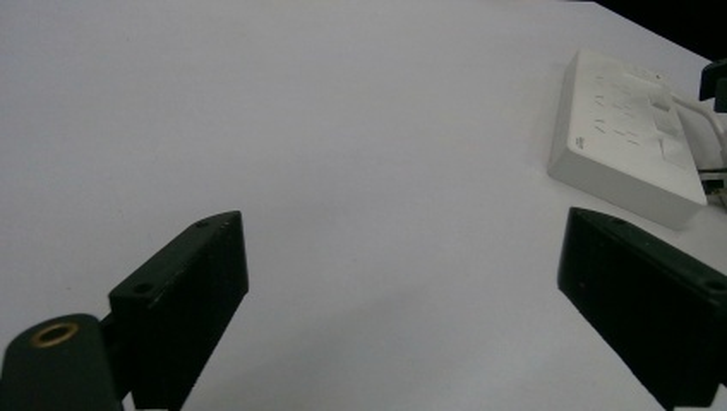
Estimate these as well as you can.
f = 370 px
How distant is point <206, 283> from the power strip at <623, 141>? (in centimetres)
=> 27.9
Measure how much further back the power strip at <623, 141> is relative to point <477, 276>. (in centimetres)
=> 7.3
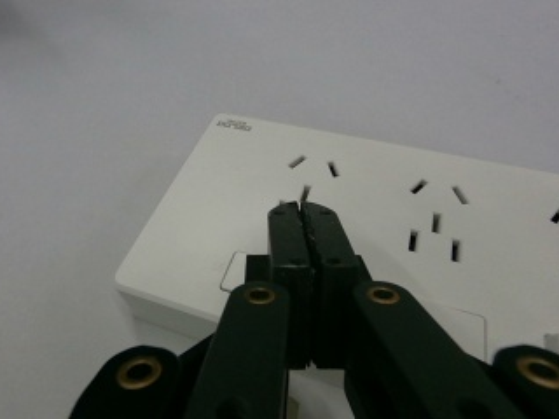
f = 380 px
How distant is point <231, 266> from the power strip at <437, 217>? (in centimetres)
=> 6.9
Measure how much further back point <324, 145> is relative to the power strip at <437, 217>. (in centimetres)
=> 2.1
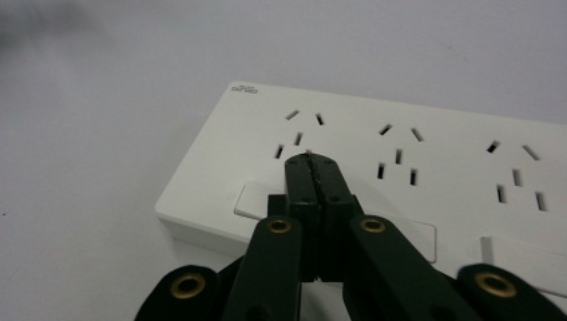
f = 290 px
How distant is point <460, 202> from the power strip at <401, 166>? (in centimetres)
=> 2.5
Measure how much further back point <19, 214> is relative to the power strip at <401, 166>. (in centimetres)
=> 3.1
